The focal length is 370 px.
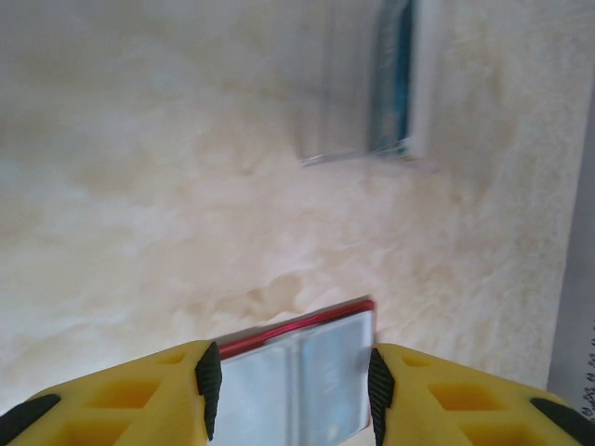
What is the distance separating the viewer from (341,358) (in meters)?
0.248

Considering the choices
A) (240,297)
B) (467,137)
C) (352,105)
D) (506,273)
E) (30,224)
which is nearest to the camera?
(30,224)

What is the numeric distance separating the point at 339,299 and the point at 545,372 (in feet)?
1.750

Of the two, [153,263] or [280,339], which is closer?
[153,263]

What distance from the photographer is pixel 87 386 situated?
0.220 feet

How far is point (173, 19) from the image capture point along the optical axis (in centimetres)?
16.5

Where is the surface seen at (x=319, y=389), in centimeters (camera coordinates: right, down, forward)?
(1.8, 10.7, 23.8)

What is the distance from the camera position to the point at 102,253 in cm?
15.7

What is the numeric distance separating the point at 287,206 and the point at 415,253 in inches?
5.69

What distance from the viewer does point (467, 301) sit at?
381 mm

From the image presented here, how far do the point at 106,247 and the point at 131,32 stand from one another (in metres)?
0.093

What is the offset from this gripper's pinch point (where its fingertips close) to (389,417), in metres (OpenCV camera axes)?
(0.020, 0.007, -0.016)

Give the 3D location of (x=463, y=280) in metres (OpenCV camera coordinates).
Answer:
(0.175, 0.055, 0.369)

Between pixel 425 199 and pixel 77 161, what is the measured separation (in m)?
0.258

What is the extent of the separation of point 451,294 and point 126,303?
0.302m

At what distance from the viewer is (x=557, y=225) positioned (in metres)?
0.543

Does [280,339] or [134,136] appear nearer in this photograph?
[134,136]

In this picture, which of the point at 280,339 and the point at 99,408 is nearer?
the point at 99,408

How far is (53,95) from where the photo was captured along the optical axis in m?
0.140

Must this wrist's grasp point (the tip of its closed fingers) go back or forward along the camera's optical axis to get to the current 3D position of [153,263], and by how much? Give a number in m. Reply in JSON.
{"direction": "forward", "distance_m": 0.078}

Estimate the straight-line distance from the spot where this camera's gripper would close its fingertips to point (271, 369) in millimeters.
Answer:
128

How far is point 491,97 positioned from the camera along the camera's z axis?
366 millimetres

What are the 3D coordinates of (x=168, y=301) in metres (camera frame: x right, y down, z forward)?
(-0.060, 0.037, 0.178)

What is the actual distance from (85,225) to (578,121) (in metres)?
0.682

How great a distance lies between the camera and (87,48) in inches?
5.73

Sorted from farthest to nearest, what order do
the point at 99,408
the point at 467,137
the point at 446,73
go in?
the point at 467,137
the point at 446,73
the point at 99,408

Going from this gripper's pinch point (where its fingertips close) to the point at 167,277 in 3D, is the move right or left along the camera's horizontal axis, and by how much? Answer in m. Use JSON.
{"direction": "left", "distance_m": 0.061}
